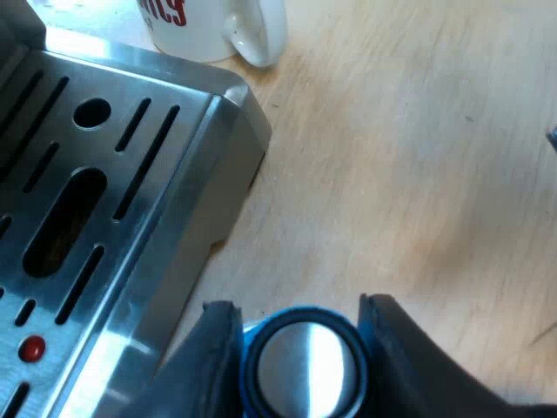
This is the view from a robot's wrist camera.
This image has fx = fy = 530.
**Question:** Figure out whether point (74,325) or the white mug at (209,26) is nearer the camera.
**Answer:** point (74,325)

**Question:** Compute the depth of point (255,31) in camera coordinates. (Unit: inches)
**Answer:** roughly 12.3 inches

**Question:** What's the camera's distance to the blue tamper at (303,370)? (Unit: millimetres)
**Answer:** roughly 97 millimetres

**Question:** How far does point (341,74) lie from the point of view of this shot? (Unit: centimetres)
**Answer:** roughly 34.0 centimetres

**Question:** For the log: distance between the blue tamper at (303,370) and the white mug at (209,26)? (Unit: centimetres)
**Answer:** roughly 27.4 centimetres

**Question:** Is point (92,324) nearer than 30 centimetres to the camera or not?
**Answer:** yes

